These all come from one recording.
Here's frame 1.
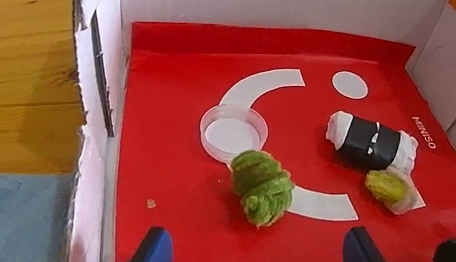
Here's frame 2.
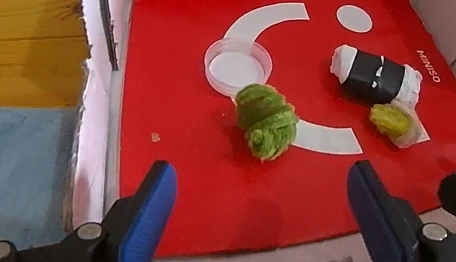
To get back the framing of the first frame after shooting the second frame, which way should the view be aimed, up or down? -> up
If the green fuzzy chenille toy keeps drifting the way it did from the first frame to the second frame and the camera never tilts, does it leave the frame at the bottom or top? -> top
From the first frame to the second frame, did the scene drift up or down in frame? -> up
